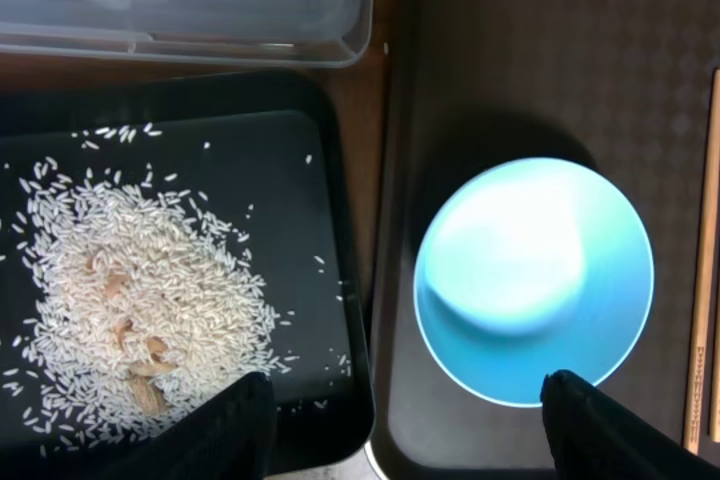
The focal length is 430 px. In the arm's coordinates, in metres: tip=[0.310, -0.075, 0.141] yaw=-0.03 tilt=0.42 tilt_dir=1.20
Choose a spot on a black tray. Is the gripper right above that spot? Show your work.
Black tray: at (356, 332)
Spot straight below the gripper: (363, 283)
Error right in the picture ≈ -0.004 m
Error up in the picture ≈ -0.028 m
Picture right, in the arm's axes = (cos(yaw), sin(yaw)) = (cos(-0.03), sin(-0.03)) = (1.000, -0.030)
Picture up, in the arm's axes = (-sin(yaw), cos(yaw)) = (0.030, 1.000)
Move = error right · picture right + error up · picture up = -0.004 · (1.000, -0.030) + (-0.028) · (0.030, 1.000) = (-0.005, -0.028) m
New position = tip + move = (0.310, -0.075) + (-0.005, -0.028) = (0.305, -0.103) m
Length of the move = √((-0.005)² + (-0.028)²) = 0.028 m
Lined up (within 0.02 m)? 0.028 ≥ 0.02, so no
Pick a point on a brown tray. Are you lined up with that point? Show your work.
Brown tray: at (536, 80)
Spot straight below the gripper: (363, 283)
Error right in the picture ≈ 0.099 m
Error up in the picture ≈ 0.117 m
Picture right, in the arm's axes = (cos(yaw), sin(yaw)) = (cos(-0.03), sin(-0.03)) = (1.000, -0.030)
Picture up, in the arm's axes = (-sin(yaw), cos(yaw)) = (0.030, 1.000)
Move = error right · picture right + error up · picture up = 0.099 · (1.000, -0.030) + 0.117 · (0.030, 1.000) = (0.103, 0.114) m
New position = tip + move = (0.310, -0.075) + (0.103, 0.114) = (0.413, 0.039) m
Length of the move = √(0.103² + 0.114²) = 0.154 m
Lined up (within 0.02 m)? 0.154 ≥ 0.02, so no
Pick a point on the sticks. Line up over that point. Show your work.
Sticks: at (708, 240)
Spot straight below the gripper: (363, 283)
Error right in the picture ≈ 0.217 m
Error up in the picture ≈ 0.026 m
Picture right, in the arm's axes = (cos(yaw), sin(yaw)) = (cos(-0.03), sin(-0.03)) = (1.000, -0.030)
Picture up, in the arm's axes = (-sin(yaw), cos(yaw)) = (0.030, 1.000)
Move = error right · picture right + error up · picture up = 0.217 · (1.000, -0.030) + 0.026 · (0.030, 1.000) = (0.218, 0.019) m
New position = tip + move = (0.310, -0.075) + (0.218, 0.019) = (0.528, -0.056) m
Length of the move = √(0.218² + 0.019²) = 0.219 m
Lined up before the move (within 0.02 m)? 0.219 ≥ 0.02, so no
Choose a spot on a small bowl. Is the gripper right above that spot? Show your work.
Small bowl: at (534, 279)
Spot straight below the gripper: (363, 283)
Error right in the picture ≈ 0.100 m
Error up in the picture ≈ 0.002 m
Picture right, in the arm's axes = (cos(yaw), sin(yaw)) = (cos(-0.03), sin(-0.03)) = (1.000, -0.030)
Picture up, in the arm's axes = (-sin(yaw), cos(yaw)) = (0.030, 1.000)
Move = error right · picture right + error up · picture up = 0.100 · (1.000, -0.030) + 0.002 · (0.030, 1.000) = (0.100, -0.001) m
New position = tip + move = (0.310, -0.075) + (0.100, -0.001) = (0.410, -0.076) m
Length of the move = √(0.100² + (-0.001)²) = 0.100 m
Lined up (within 0.02 m)? 0.100 ≥ 0.02, so no
